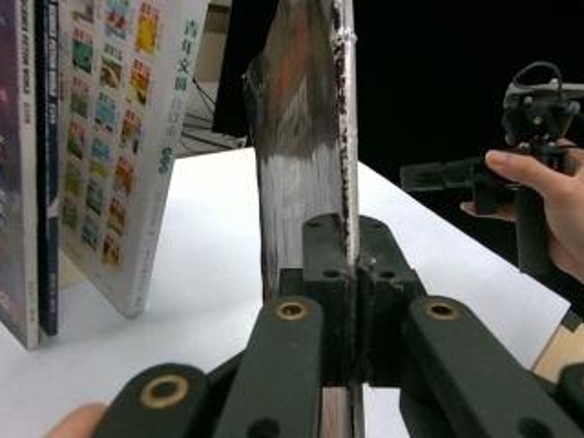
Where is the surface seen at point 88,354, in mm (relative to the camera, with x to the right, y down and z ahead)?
(-157, 106, 312)

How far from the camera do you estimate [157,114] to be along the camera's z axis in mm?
266

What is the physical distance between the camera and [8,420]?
263mm

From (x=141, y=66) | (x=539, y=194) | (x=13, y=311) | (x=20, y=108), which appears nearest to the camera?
(x=20, y=108)

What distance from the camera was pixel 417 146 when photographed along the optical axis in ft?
4.199

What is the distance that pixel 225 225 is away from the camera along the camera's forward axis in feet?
1.598

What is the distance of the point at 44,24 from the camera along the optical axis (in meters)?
0.202

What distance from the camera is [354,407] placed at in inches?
3.28

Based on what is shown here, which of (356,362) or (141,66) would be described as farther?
(141,66)

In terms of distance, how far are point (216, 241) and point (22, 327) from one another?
0.202 metres

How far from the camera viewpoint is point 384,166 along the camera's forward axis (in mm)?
1380

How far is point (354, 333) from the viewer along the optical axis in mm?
84

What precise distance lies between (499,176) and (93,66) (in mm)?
339

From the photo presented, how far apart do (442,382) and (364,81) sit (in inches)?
55.58

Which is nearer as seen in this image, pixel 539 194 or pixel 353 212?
pixel 353 212

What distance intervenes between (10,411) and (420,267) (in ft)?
1.434

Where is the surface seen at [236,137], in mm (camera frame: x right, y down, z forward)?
(-257, -379, 1861)

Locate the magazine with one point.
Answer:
(303, 137)
